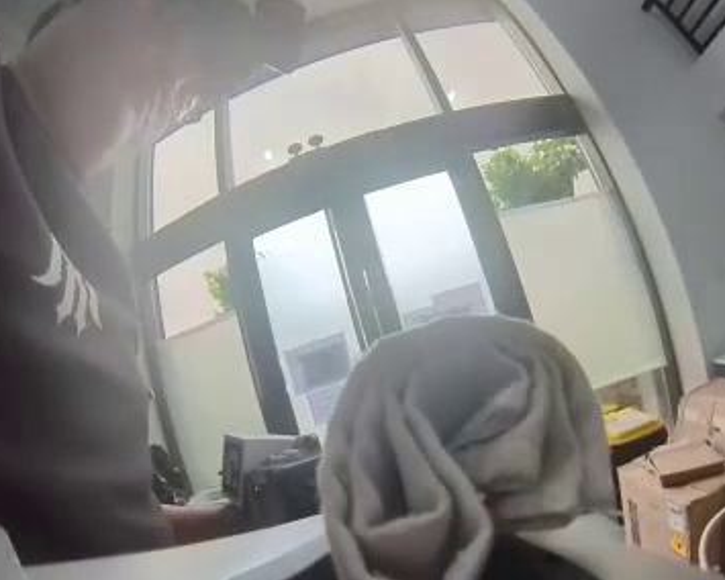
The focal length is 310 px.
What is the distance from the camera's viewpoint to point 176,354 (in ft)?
7.47

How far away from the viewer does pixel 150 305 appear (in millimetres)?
2430

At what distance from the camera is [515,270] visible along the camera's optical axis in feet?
5.69

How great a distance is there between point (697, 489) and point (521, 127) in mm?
2291

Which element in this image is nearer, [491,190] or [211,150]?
[491,190]

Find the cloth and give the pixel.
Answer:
(454, 444)

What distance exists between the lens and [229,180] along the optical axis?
240.8 cm

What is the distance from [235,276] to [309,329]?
669 mm

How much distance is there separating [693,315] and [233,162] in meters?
3.34

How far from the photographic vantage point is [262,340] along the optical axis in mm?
2040

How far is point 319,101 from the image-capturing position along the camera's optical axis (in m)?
2.42

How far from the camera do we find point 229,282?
7.087ft

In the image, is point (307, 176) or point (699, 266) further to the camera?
point (307, 176)

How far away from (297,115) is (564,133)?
2003 millimetres

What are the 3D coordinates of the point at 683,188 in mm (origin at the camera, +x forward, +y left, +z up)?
(1308, -1897, 751)

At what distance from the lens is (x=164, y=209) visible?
2.59 m

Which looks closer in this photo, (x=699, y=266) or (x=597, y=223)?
(x=699, y=266)

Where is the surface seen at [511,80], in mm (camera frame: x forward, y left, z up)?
(2093, -1064, 1686)
